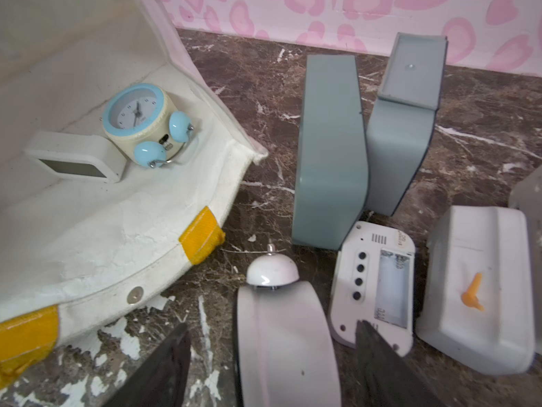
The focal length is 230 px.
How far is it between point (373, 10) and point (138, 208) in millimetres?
441

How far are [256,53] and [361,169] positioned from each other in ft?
1.223

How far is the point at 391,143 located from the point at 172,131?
228 mm

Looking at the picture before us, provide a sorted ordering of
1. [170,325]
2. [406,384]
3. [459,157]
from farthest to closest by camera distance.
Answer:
1. [459,157]
2. [170,325]
3. [406,384]

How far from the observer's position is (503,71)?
32.4 cm

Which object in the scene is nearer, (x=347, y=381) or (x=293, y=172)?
(x=347, y=381)

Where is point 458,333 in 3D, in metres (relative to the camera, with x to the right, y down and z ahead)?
(0.111, 0.071, 0.137)

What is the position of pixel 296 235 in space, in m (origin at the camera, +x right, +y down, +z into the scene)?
(0.021, 0.025, 0.195)

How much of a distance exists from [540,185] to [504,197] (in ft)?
0.145

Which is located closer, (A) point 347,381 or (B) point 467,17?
(A) point 347,381

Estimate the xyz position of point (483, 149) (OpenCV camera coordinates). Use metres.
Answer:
(0.240, -0.057, 0.263)

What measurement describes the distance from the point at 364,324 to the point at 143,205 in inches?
9.59

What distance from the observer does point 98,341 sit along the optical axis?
205 mm

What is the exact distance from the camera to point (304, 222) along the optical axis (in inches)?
6.85

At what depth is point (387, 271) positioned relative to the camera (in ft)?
0.597

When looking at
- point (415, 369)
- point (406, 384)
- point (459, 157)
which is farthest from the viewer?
point (459, 157)

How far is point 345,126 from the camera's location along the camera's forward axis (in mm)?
158

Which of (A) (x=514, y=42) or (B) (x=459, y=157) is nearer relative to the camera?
(B) (x=459, y=157)

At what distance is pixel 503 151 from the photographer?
25.8cm

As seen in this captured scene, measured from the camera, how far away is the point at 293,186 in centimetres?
26.5

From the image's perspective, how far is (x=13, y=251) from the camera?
0.783 feet

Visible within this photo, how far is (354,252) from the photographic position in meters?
0.189

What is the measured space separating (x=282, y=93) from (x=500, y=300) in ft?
1.058
